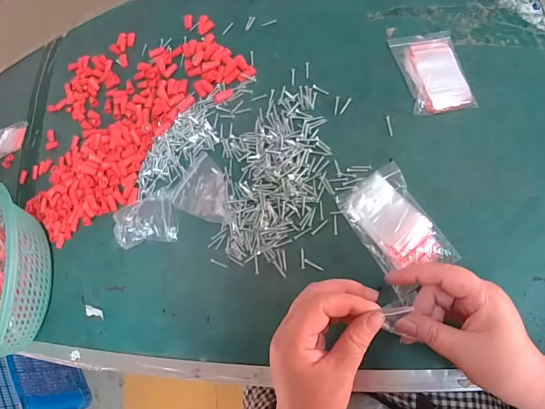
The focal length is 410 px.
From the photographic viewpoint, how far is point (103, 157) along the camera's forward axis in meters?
0.508

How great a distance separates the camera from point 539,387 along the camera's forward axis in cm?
22.4

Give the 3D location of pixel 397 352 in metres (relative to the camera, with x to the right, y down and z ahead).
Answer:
(0.107, 0.125, 0.327)

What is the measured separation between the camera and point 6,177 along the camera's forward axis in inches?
24.84

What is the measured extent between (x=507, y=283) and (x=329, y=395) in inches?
7.44

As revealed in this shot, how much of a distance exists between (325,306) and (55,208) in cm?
43.3

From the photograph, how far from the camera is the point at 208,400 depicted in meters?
1.197

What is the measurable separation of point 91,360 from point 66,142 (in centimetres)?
33.0

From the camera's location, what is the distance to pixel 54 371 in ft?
4.526

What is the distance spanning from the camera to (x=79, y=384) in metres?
1.383

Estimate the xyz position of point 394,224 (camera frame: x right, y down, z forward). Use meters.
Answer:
(0.108, 0.017, 0.356)

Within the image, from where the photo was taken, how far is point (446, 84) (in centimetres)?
36.6

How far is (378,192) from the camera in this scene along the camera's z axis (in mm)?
367

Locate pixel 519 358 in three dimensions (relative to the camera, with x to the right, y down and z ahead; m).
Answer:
(0.171, 0.102, 0.234)

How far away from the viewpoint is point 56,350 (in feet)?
1.570
